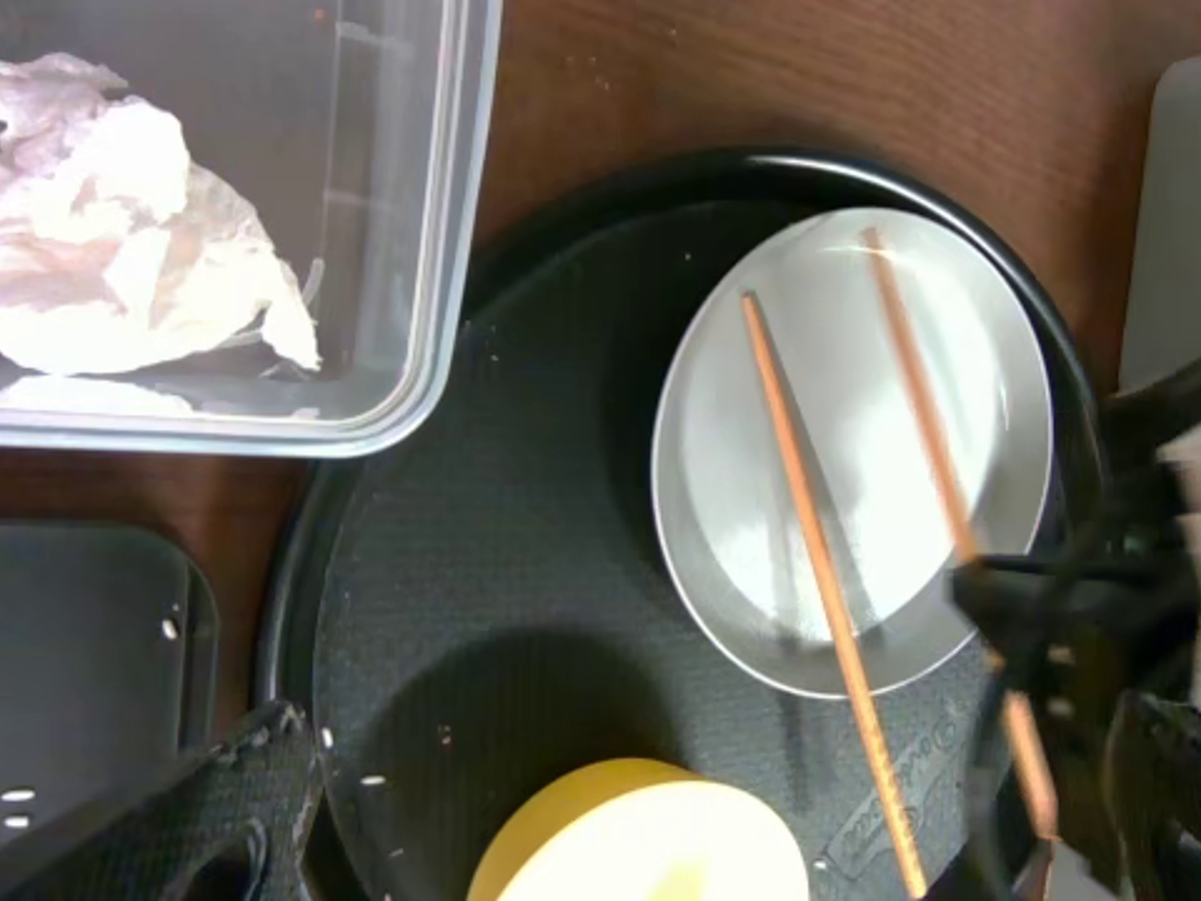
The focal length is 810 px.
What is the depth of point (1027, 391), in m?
0.356
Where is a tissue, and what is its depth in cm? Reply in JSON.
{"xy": [101, 226], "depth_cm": 16.7}
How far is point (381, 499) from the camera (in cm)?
25.7
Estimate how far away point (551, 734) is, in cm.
29.1
